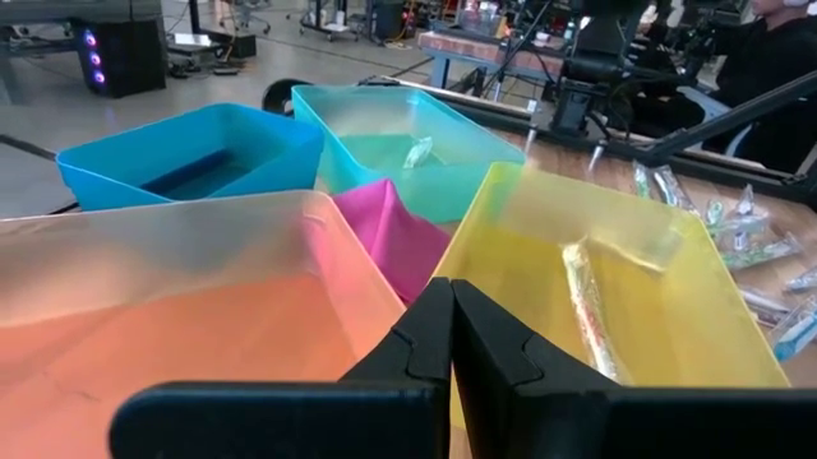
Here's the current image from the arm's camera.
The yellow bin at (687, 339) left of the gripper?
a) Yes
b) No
b
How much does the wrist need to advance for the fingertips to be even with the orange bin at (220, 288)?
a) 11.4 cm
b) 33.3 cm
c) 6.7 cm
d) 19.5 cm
d
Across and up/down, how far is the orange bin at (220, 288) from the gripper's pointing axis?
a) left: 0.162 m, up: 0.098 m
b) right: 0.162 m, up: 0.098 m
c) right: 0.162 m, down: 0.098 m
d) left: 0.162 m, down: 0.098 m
d
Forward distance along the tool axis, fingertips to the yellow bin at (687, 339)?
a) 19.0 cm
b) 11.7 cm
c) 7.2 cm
a
